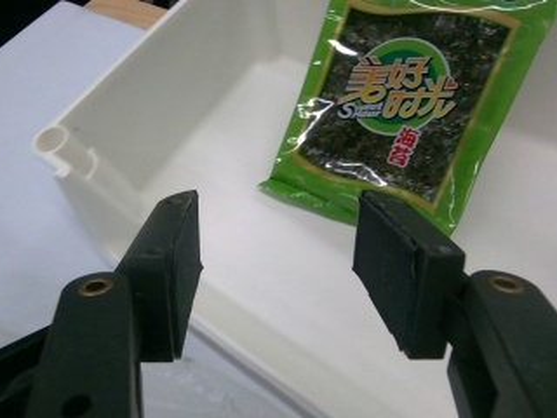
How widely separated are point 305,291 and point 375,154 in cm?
8.5

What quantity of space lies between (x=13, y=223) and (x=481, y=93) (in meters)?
0.31

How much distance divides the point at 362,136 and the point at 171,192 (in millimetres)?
129

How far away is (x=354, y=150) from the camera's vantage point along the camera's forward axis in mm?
214

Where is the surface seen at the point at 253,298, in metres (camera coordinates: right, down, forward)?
(-0.014, 0.051, 0.212)

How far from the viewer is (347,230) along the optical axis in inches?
8.84

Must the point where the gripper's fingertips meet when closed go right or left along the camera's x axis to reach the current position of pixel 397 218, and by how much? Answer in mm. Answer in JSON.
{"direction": "right", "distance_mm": 25}

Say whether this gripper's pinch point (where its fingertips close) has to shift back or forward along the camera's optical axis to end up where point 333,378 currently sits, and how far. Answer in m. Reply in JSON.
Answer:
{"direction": "forward", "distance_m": 0.073}

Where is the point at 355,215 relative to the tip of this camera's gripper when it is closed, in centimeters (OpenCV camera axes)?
(4.2, -0.5, 10.9)

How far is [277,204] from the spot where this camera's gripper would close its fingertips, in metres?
0.13

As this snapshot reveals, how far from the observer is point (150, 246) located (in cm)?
7.6

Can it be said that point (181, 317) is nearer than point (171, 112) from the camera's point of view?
Yes

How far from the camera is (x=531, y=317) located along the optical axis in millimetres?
64

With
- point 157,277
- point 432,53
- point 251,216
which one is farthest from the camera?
point 251,216

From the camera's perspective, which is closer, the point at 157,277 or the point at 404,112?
the point at 157,277

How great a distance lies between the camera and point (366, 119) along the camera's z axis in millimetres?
213

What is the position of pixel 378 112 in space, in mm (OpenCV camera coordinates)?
(55, -53, 210)

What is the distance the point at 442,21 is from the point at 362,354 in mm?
173

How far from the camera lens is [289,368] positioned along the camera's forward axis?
0.19 meters

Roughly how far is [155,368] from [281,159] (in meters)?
0.14

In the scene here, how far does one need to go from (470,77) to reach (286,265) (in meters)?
0.14

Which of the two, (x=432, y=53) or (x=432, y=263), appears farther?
(x=432, y=53)

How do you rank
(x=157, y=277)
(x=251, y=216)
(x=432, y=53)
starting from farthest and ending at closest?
(x=251, y=216) → (x=432, y=53) → (x=157, y=277)

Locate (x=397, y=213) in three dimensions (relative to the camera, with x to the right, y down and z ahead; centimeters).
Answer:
(2.8, 0.1, 9.2)

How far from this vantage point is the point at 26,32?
1.255 ft

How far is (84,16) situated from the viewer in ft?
1.25

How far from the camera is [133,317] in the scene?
6.3 centimetres
